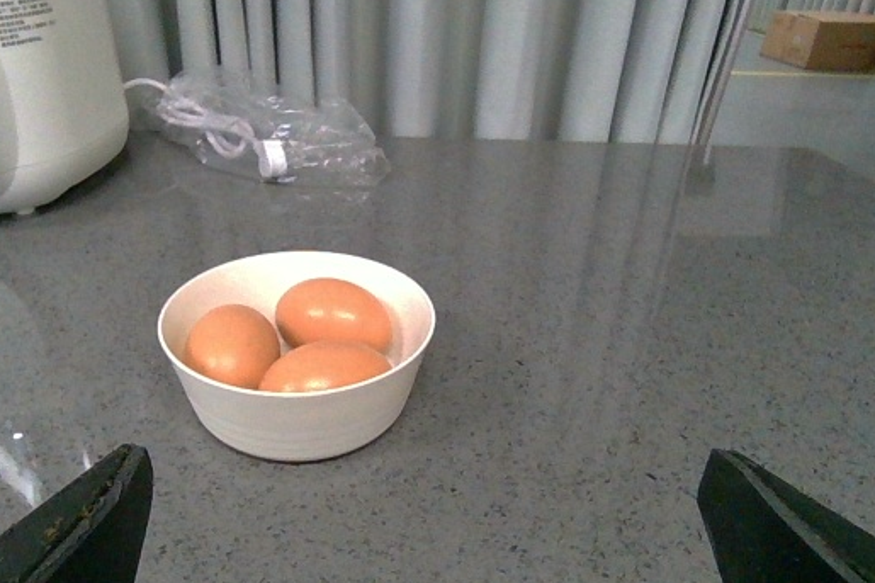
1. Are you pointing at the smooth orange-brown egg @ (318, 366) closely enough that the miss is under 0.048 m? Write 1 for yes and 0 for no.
0
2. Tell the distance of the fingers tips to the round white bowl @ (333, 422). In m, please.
The round white bowl @ (333, 422) is 0.161 m away.
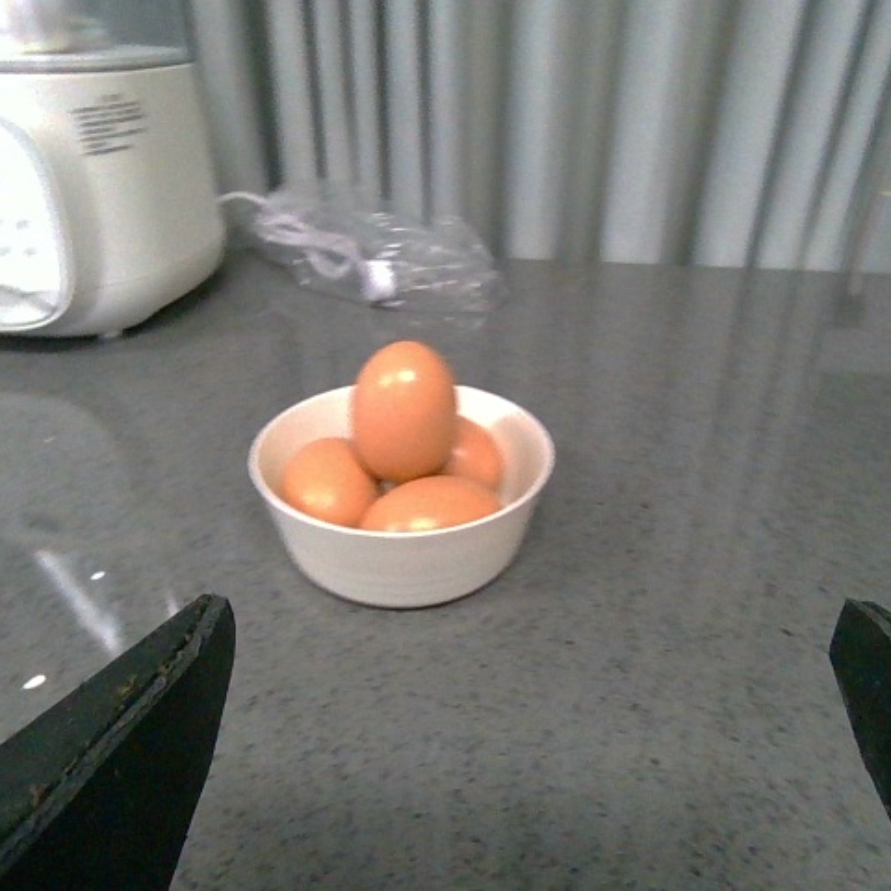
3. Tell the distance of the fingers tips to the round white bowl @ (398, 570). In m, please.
The round white bowl @ (398, 570) is 0.164 m away.
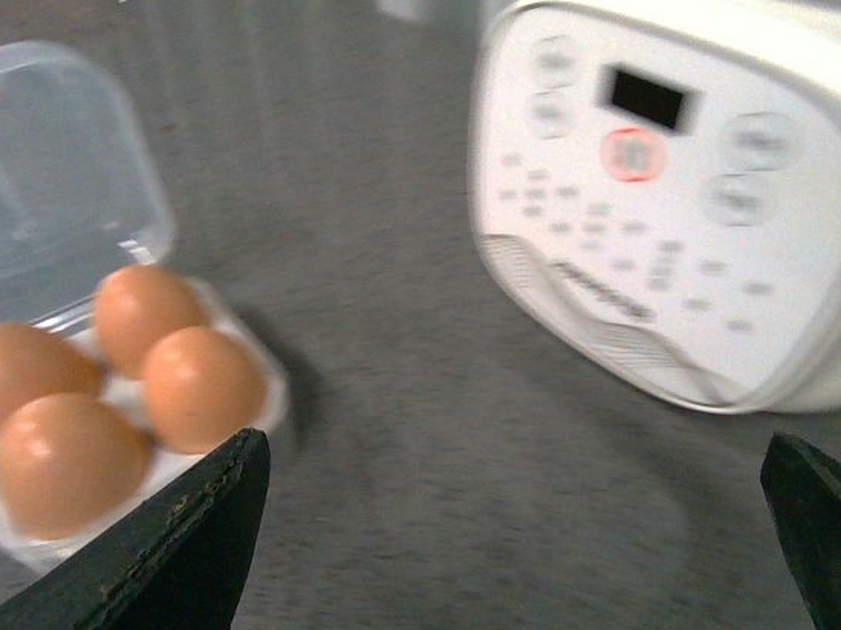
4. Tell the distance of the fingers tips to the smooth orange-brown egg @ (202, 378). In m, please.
The smooth orange-brown egg @ (202, 378) is 0.141 m away.
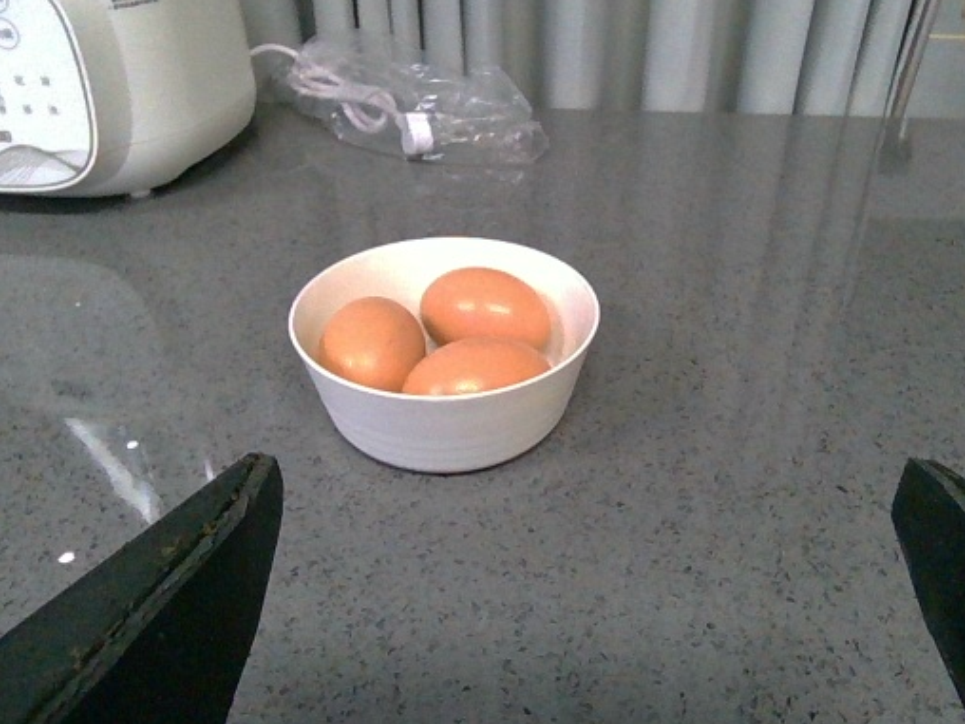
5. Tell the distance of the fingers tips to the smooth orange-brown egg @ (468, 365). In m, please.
The smooth orange-brown egg @ (468, 365) is 0.167 m away.
